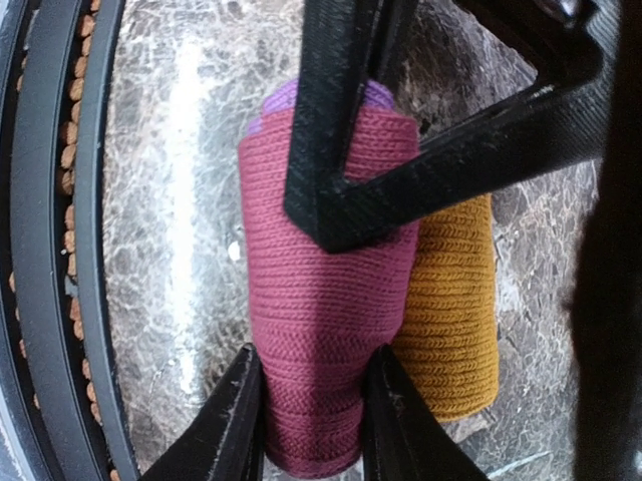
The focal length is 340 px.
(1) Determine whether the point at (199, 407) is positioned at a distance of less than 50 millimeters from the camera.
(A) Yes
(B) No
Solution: B
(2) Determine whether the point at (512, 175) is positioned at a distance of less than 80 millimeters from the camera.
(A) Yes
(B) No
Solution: A
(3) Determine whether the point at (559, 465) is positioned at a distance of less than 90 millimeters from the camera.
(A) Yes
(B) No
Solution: B
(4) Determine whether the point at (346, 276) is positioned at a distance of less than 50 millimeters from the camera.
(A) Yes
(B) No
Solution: B
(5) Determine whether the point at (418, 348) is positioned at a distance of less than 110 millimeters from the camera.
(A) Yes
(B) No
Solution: A
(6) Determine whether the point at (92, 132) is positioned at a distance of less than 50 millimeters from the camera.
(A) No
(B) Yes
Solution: A
